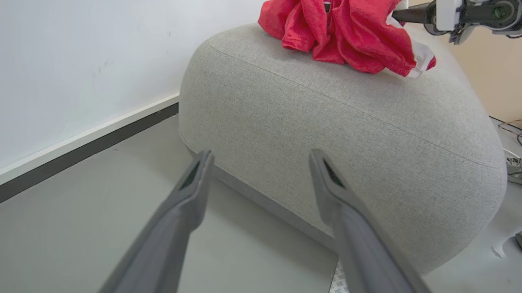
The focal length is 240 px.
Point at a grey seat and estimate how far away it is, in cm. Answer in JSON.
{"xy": [332, 137], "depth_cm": 33.8}
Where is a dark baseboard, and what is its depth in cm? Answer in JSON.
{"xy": [66, 157], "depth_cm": 51.2}
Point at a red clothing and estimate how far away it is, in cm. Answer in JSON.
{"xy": [347, 21], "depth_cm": 33.6}
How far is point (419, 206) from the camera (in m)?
0.312
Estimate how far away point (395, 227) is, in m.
0.338
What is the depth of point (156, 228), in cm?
6.7
